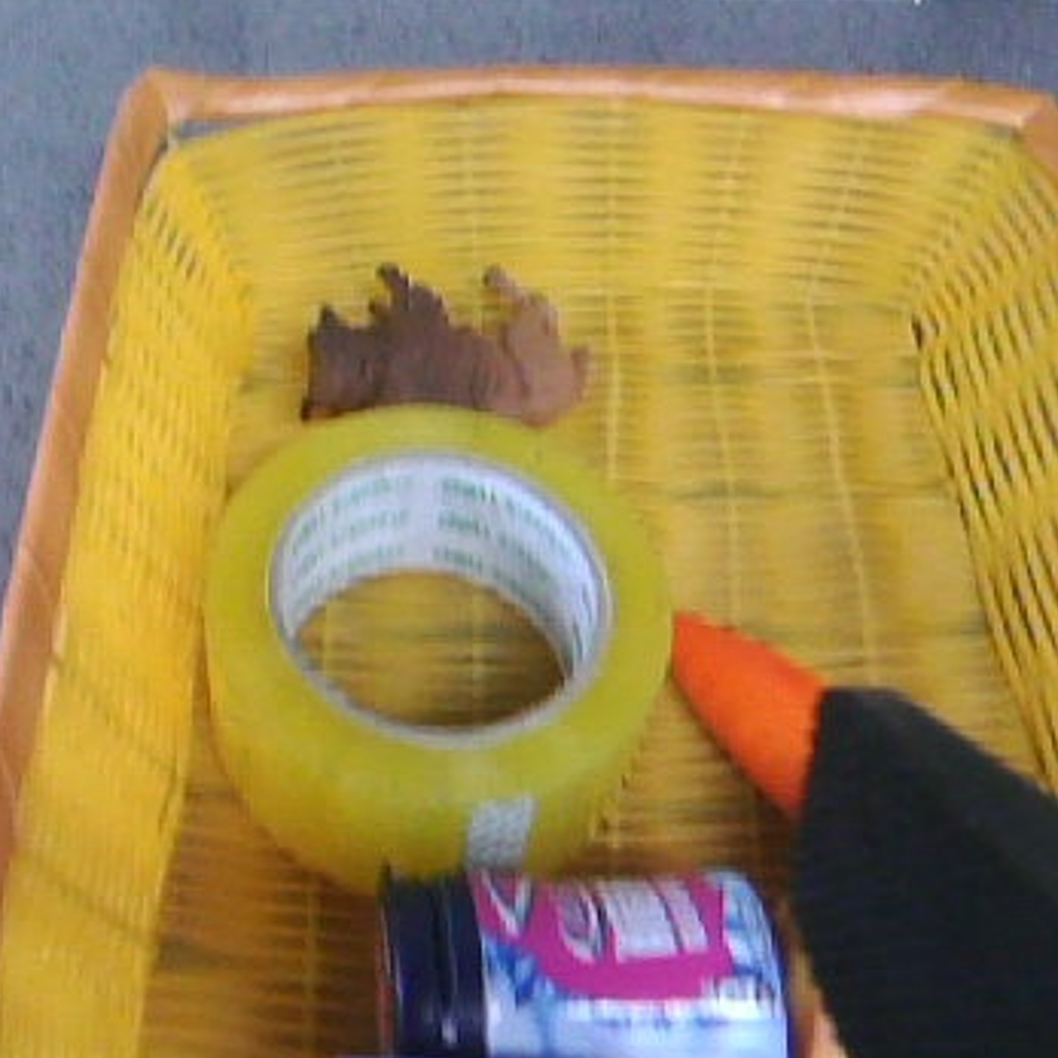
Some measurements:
### Does the left side of the frame lie nearer to the yellow basket at x=907, y=419 than the right side does?
Options: yes | no
no

### If the yellow basket at x=907, y=419 were slid sideways to the nearer side edge of the photo, which edge would it reach, right or left?
Options: left | right
right

